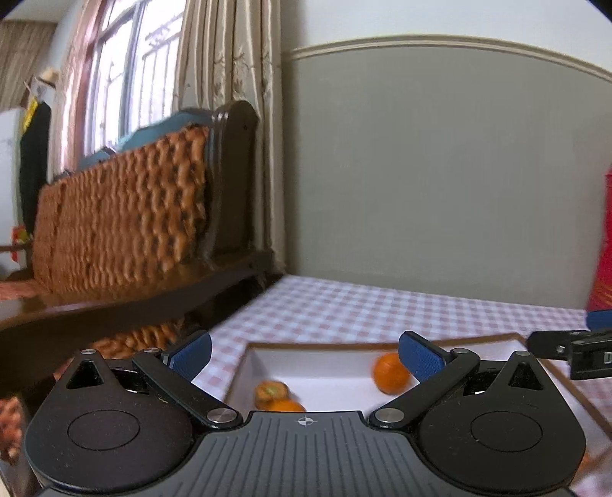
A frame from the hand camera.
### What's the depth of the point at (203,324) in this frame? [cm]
About 50 cm

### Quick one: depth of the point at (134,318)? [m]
About 0.30 m

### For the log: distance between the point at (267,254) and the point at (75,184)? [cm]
About 90 cm

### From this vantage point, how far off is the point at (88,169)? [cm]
About 77 cm

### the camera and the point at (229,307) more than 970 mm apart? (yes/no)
No

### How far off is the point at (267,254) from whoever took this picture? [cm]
About 60 cm

